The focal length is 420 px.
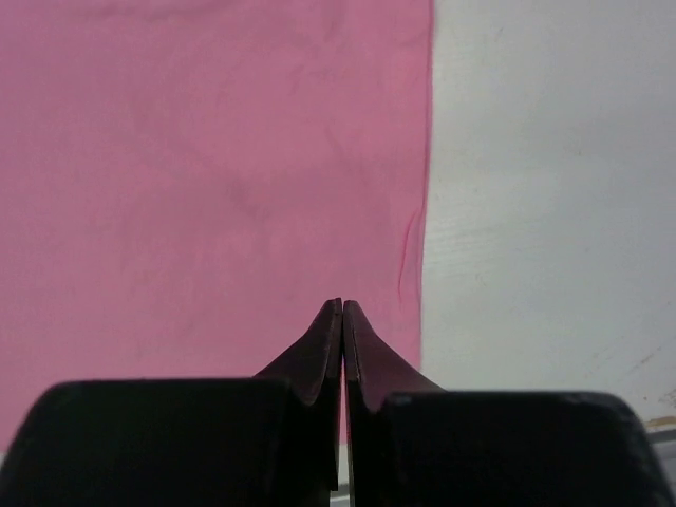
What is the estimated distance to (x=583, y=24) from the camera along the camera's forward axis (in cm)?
26.2

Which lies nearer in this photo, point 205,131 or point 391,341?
point 205,131

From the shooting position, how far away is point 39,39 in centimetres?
25.2

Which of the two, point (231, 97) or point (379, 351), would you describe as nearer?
point (379, 351)

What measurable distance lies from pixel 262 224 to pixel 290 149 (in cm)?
5.5

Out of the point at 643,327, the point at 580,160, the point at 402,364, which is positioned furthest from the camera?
the point at 643,327

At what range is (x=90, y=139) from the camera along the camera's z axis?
27.0 cm

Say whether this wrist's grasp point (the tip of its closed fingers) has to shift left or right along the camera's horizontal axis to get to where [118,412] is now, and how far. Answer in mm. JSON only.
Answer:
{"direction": "left", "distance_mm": 17}

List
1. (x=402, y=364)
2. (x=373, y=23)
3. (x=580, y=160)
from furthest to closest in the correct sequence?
(x=580, y=160), (x=373, y=23), (x=402, y=364)

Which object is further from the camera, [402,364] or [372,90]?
[372,90]

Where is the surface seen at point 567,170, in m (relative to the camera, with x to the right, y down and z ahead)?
(0.154, -0.062, 0.287)

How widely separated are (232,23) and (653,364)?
1.329 ft

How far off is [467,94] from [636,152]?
0.13 metres

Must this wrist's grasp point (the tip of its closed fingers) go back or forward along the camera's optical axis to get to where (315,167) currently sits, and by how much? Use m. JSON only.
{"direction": "forward", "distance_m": 0.131}

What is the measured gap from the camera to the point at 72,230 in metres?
0.29

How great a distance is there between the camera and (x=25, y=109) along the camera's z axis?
26.3 cm

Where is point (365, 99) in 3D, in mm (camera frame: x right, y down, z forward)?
(13, -104, 269)

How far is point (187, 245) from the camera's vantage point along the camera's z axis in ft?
0.96

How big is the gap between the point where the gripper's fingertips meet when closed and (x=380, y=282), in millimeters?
159

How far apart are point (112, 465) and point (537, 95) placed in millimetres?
307

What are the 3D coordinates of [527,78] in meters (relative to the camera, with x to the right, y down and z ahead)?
(0.118, -0.118, 0.269)

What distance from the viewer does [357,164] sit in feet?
0.92

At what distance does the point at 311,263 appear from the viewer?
300mm

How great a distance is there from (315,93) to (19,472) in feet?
0.88

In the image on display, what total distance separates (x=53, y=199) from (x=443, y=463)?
0.33 meters

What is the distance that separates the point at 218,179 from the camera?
280 millimetres

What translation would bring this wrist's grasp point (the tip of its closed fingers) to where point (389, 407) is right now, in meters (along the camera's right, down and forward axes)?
(0.005, -0.005, -0.114)
